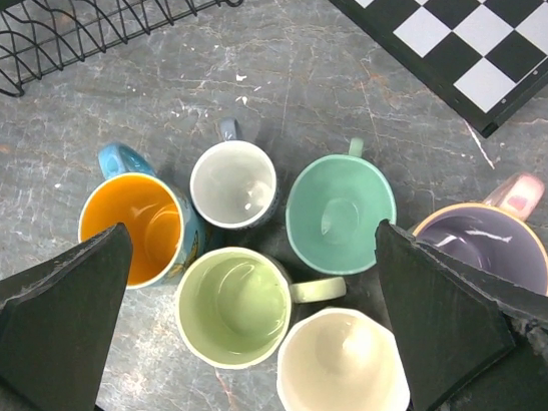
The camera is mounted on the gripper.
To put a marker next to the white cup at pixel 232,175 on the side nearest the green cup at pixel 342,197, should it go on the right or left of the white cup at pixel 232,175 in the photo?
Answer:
right
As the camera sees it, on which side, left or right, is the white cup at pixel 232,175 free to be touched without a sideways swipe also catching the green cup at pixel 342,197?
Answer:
left
